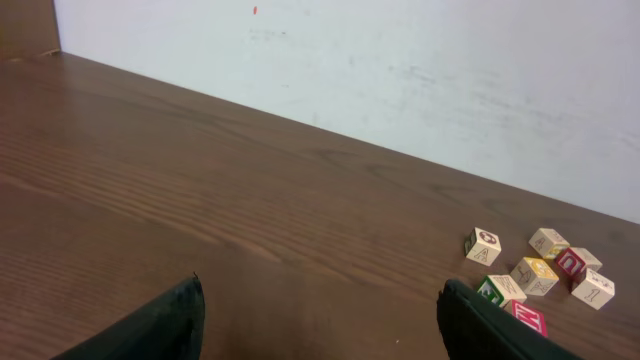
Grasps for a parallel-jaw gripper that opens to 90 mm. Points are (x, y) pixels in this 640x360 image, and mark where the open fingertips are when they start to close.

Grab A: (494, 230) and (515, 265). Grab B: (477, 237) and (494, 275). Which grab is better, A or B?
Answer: B

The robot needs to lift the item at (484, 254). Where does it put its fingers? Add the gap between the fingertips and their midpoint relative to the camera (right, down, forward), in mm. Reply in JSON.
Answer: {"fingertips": [[457, 244], [498, 260]], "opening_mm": 52, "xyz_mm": [193, 89, 401]}

